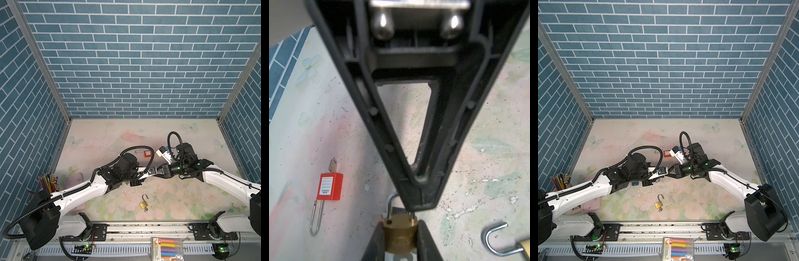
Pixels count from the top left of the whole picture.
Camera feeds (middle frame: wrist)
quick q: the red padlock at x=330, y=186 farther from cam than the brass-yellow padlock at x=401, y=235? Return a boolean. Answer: True
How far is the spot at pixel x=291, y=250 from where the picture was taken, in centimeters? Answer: About 26.4 centimeters
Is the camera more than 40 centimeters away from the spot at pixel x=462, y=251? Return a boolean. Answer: False
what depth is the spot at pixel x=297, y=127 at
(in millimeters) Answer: About 405 millimeters
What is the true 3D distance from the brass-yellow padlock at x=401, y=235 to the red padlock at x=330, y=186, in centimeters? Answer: About 22.5 centimeters
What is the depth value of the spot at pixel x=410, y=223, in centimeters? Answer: About 8.2 centimeters
